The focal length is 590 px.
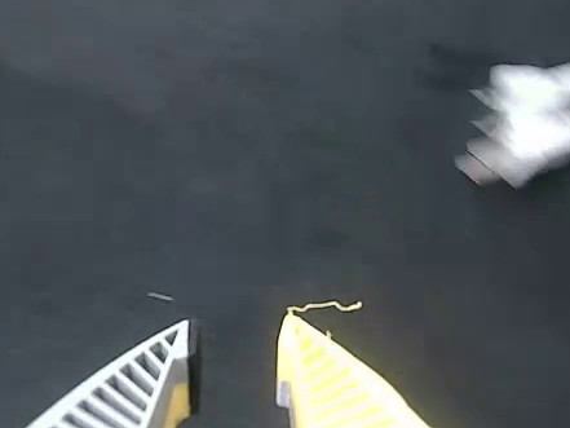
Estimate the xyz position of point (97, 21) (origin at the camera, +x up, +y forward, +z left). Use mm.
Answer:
(96, 289, 93)

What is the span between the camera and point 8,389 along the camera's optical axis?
8.10 inches

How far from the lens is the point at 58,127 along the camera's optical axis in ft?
0.853

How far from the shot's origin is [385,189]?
233 millimetres

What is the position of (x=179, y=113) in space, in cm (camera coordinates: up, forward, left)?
(4.5, 25.8, 4.7)

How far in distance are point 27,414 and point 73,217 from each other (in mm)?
79

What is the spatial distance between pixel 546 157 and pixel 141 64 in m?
0.176

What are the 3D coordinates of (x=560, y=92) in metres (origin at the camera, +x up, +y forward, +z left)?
(0.047, 0.246, -0.107)

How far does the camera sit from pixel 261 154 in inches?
9.63

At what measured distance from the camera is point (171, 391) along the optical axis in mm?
106

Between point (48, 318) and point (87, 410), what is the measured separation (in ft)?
0.447

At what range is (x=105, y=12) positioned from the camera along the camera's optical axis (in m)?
0.292

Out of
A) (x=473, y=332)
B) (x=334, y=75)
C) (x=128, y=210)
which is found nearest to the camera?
(x=473, y=332)

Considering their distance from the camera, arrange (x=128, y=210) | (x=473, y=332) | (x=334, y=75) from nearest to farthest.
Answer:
(x=473, y=332) < (x=128, y=210) < (x=334, y=75)

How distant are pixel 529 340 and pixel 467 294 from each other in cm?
2.4

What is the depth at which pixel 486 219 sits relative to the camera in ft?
0.734

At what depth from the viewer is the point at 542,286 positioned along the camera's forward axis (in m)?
0.211

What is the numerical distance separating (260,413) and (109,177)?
0.383 ft

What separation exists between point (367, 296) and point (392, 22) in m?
0.130

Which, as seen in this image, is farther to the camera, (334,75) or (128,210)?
(334,75)

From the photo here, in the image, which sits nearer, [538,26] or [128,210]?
[128,210]

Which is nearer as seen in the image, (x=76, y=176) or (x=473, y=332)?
(x=473, y=332)

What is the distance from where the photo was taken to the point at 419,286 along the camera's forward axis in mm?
213
